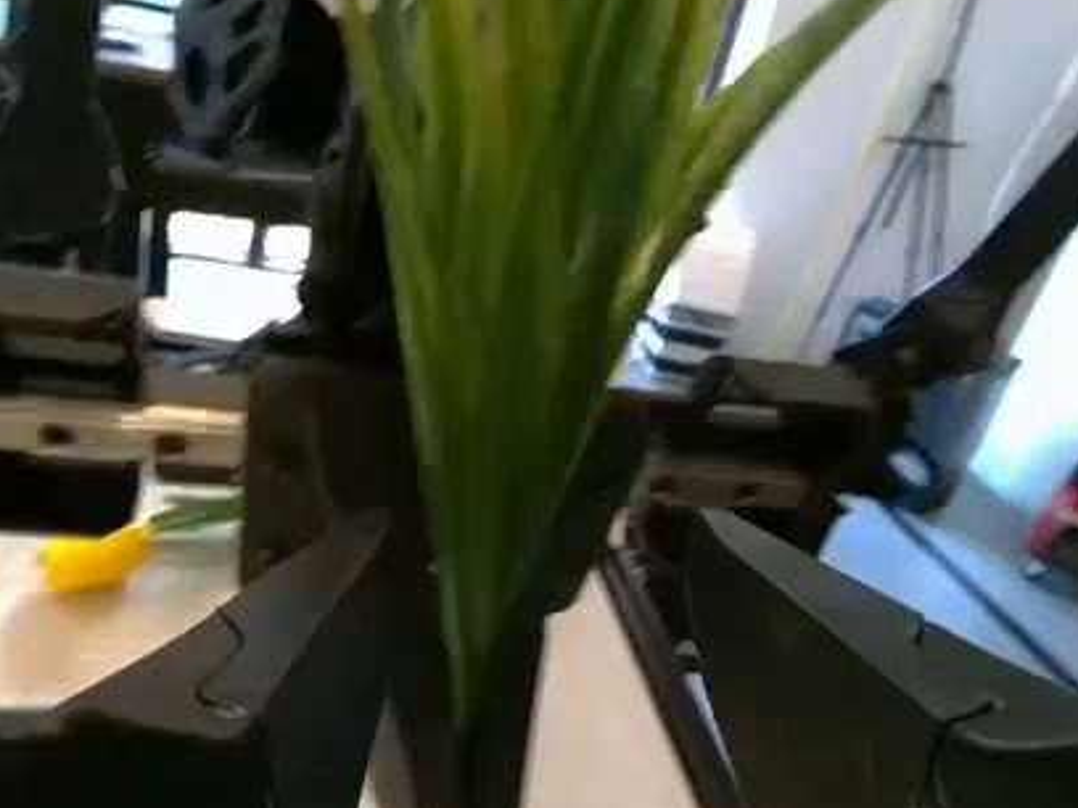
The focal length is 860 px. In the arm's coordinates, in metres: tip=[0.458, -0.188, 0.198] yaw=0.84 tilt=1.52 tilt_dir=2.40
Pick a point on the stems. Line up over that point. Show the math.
Stems: pixel (487, 447)
Where the gripper would land: (498, 699)
Error right in the image ≈ -0.010 m
Error up in the image ≈ 0.014 m
Image right, in the arm's axes = (cos(yaw), sin(yaw)) = (cos(0.84), sin(0.84)) = (0.667, 0.745)
Image up, in the arm's axes = (-sin(yaw), cos(yaw)) = (-0.745, 0.667)
Move = error right × image right + error up × image up = -0.010 × (0.667, 0.745) + 0.014 × (-0.745, 0.667) = (-0.017, 0.002) m
Goal = tip + move = (0.458, -0.188) + (-0.017, 0.002) = (0.441, -0.186) m
Length of the move = √((-0.017)² + 0.002²) = 0.017 m
Lined up already (within 0.02 m)? 0.017 < 0.02, so yes
